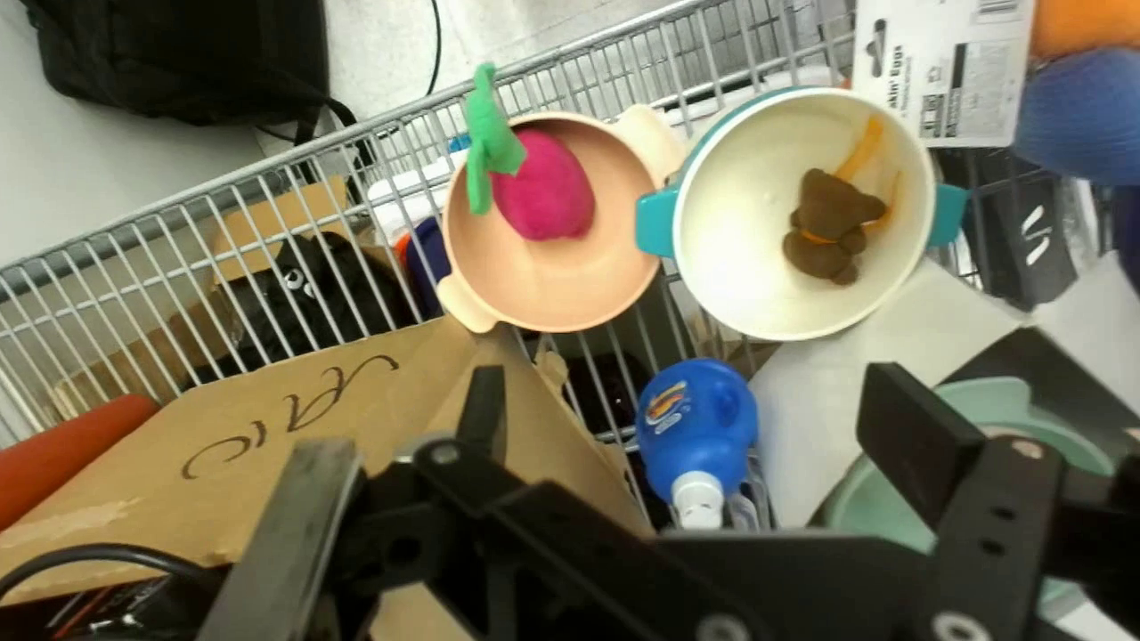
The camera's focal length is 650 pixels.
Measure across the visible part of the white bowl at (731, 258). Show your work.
Actual span ≈ 12.2 cm
Opposite edges: (805, 89), (805, 339)
Span in pixels = 339 − 89 = 250 px
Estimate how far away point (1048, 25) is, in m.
0.295
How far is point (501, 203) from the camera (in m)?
0.334
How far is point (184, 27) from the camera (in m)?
0.779
